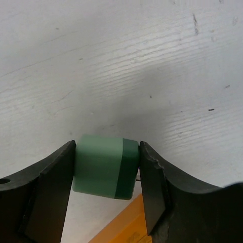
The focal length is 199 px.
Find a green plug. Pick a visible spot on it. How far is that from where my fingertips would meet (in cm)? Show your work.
Where the fingertips would meet: pixel (107, 146), depth: about 14.9 cm
Green plug: pixel (102, 167), depth: about 13.5 cm
Forward = object depth - fingertip depth = 13.5 - 14.9 = -1.4 cm
Right of the fingertips: about -0.3 cm
Down from the fingertips: about 1.3 cm
Total distance = sqrt(forward^2 + right^2 + down^2) = sqrt((-1.4)^2 + (-0.3)^2 + 1.3^2) = 1.9 cm
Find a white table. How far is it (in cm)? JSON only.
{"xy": [105, 60], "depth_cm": 17.0}
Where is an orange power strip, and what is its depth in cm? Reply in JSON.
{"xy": [118, 229], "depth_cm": 18.0}
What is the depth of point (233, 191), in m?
0.04
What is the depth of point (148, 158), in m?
0.11
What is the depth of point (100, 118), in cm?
18.2
